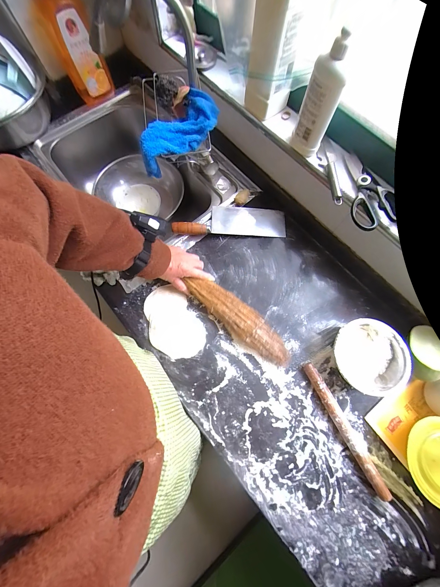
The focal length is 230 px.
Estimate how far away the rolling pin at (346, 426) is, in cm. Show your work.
Opposite edges: (305, 363), (388, 501)
True size ≈ 34.2 cm
Size in pixels = √((388 - 305)² + (501 - 363)²) = 161 px
Distance from the camera = focal length × true size / size in pixels = 230 × 34.2 / 161 = 48.9 cm
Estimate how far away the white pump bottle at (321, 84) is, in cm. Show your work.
Opposite edges: (345, 27), (303, 156)
True size ≈ 25.8 cm
Size in pixels = √((345 - 303)² + (156 - 27)²) = 136 px
Distance from the camera = focal length × true size / size in pixels = 230 × 25.8 / 136 = 43.6 cm
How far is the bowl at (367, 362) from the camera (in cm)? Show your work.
Opposite edges: (333, 357), (411, 358)
True size ≈ 17.3 cm
Size in pixels = √((411 - 333)² + (358 - 357)²) = 78 px
Distance from the camera = focal length × true size / size in pixels = 230 × 17.3 / 78 = 51.0 cm
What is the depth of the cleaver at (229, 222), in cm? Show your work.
Opposite edges: (171, 223), (285, 226)
True size ≈ 31.1 cm
Size in pixels = √((285 - 171)² + (226 - 223)²) = 114 px
Distance from the camera = focal length × true size / size in pixels = 230 × 31.1 / 114 = 62.7 cm
